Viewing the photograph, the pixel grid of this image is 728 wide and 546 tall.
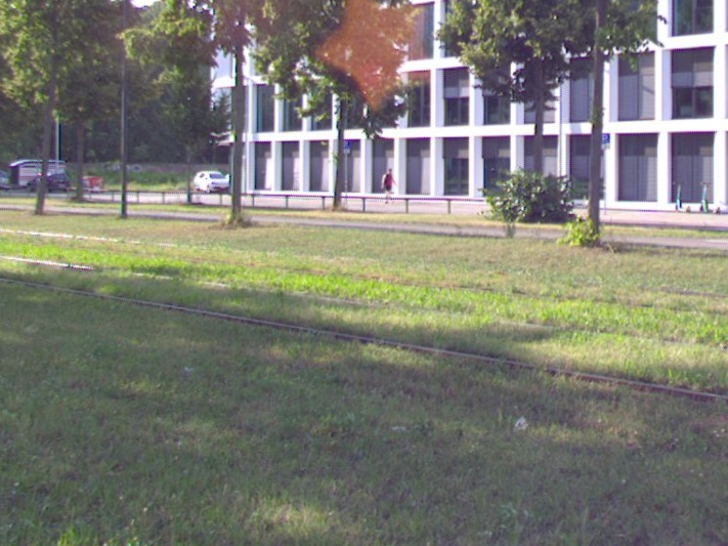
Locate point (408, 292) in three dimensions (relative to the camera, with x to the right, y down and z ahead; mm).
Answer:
(519, 198, 11508)

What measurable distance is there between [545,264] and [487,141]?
34523mm

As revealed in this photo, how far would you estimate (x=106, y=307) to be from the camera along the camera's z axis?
36.4 ft

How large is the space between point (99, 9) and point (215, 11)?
20.4 feet

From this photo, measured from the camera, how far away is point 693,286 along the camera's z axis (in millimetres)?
12243

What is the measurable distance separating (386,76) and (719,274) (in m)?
23.3

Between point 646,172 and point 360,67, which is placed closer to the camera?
point 360,67

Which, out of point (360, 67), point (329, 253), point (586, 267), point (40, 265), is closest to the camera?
point (586, 267)

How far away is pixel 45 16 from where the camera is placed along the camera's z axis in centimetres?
3047

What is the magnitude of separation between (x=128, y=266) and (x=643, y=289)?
747cm

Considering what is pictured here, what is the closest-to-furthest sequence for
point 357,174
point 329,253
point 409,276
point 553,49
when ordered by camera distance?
point 409,276, point 329,253, point 553,49, point 357,174

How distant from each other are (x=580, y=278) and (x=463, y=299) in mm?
3191

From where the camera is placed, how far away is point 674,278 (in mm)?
13088

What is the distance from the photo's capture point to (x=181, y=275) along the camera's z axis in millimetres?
13945

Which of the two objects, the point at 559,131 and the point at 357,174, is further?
the point at 357,174

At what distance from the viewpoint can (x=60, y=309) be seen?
11064 millimetres

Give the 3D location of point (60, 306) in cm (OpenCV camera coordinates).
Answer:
(-307, 30, 1117)

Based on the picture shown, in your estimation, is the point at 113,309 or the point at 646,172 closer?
the point at 113,309

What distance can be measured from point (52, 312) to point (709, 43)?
34364mm

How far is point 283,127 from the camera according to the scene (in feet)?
202

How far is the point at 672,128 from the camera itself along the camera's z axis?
40810 mm

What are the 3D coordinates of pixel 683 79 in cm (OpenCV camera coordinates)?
(1322, -768, 4046)

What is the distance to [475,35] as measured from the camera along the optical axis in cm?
3103
